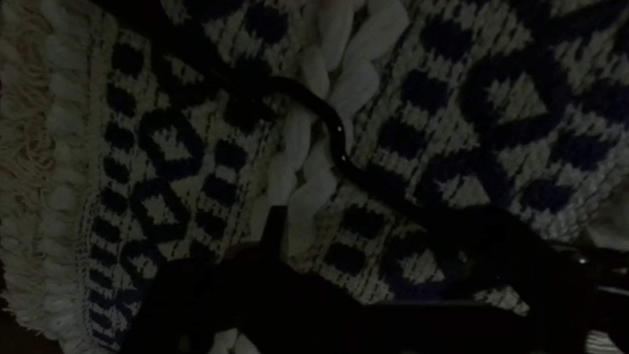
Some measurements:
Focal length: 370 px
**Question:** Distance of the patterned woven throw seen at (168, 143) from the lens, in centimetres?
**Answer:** The patterned woven throw seen at (168, 143) sits about 19.0 centimetres away.

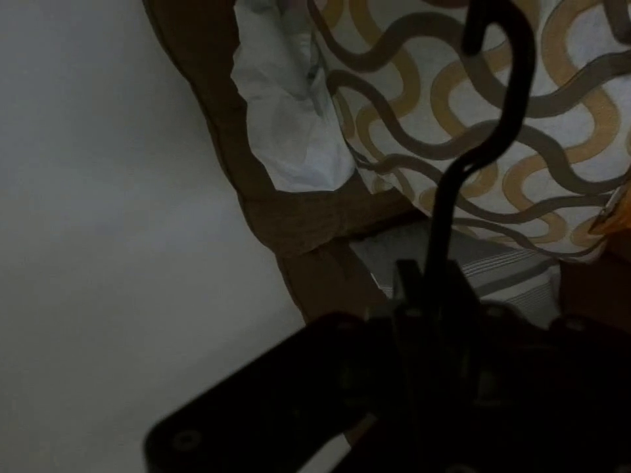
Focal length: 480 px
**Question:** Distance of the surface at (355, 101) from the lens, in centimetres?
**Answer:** The surface at (355, 101) sits about 61.4 centimetres away.

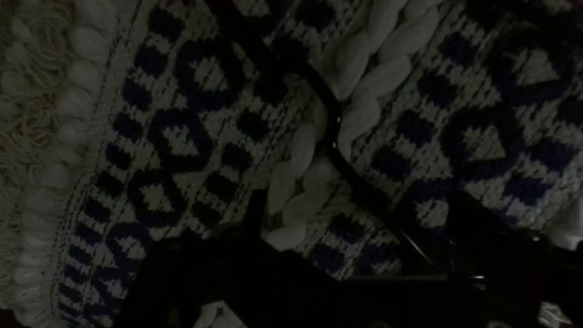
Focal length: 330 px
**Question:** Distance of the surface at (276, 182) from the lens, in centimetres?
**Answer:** The surface at (276, 182) sits about 17.7 centimetres away.

